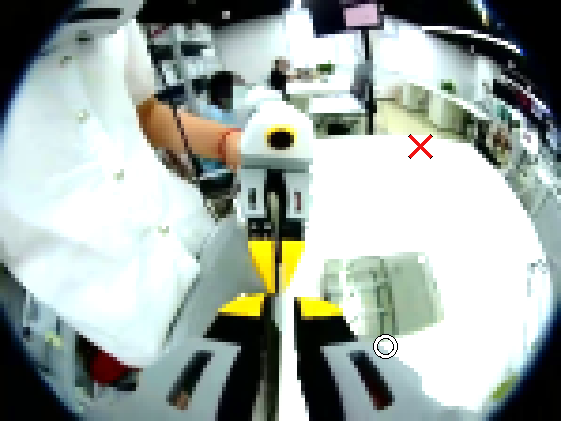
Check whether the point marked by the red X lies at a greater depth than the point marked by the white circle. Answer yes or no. yes
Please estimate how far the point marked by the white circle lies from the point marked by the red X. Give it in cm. 81.8 cm
